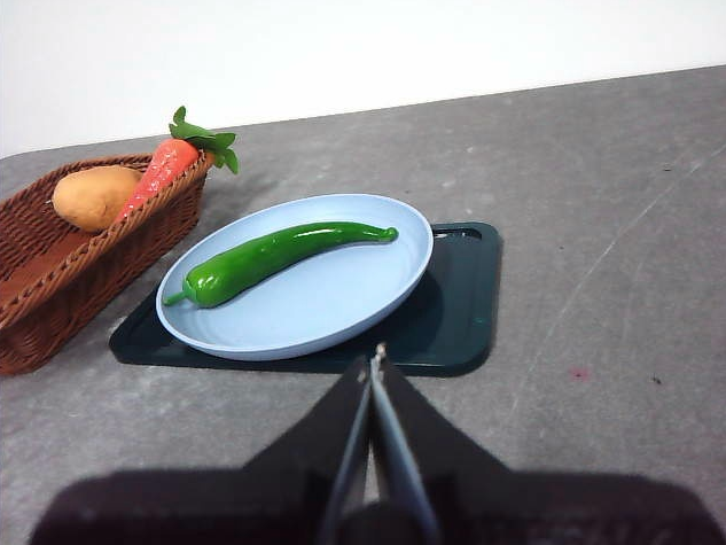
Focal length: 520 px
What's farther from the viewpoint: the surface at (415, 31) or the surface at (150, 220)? surface at (415, 31)
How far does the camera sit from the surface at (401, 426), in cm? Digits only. 9.3
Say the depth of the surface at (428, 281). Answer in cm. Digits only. 36.5
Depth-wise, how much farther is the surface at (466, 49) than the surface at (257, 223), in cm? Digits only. 22.8
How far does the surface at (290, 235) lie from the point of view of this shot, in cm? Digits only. 40.1
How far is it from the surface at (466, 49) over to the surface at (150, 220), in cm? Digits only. 45.4
